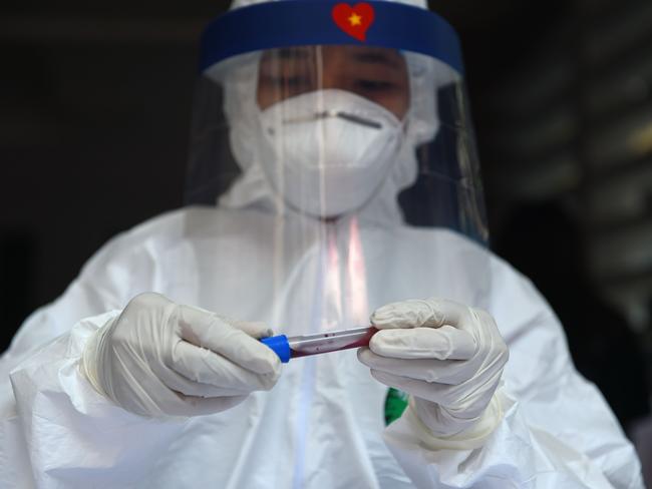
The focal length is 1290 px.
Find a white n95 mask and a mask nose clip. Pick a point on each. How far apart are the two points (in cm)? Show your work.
White n95 mask: pixel (327, 149), depth ≈ 113.7 cm
Mask nose clip: pixel (332, 114), depth ≈ 114.2 cm
Gap across the image ≈ 3.2 cm
Depth gap = 114.2 − 113.7 = 0.5 cm
Distance = √(gap across the image² + depth gap²) = √(3.2² + 0.5²) = 3.2 cm
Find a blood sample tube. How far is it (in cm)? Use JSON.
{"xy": [319, 343], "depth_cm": 94.7}
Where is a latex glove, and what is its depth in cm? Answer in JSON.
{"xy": [177, 360], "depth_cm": 92.3}
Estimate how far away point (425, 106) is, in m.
1.223
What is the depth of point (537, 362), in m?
1.220
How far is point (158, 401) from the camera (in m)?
0.946
